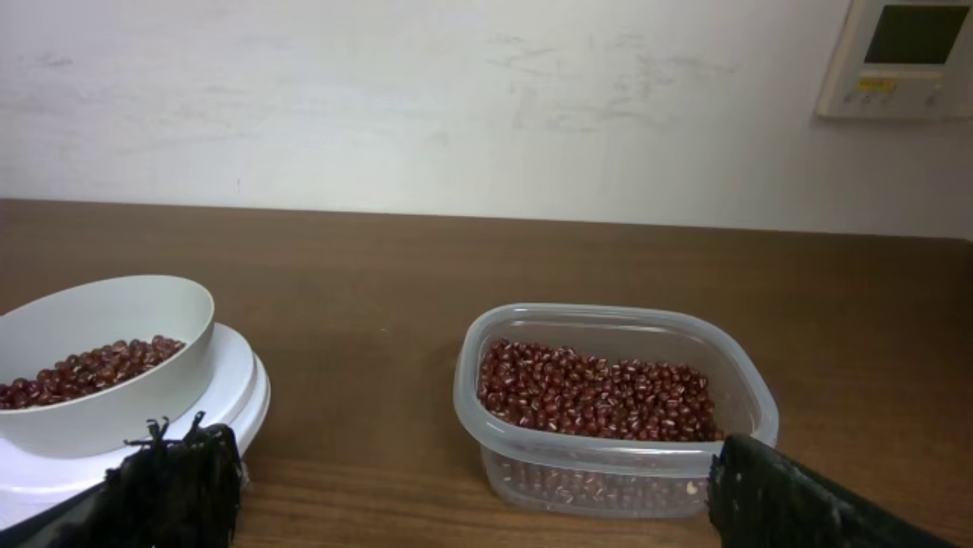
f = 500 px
Question: How much reach is still needed along the approach axis to get level with the white bowl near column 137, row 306? A rough figure will do. Say it as you would aloud.
Answer: Twenty-one centimetres.

Question: In which direction and by how much should the end effector translate sideways to align with the white bowl? A rough figure will do. Say it as you would aloud.
Answer: Left: twenty-three centimetres.

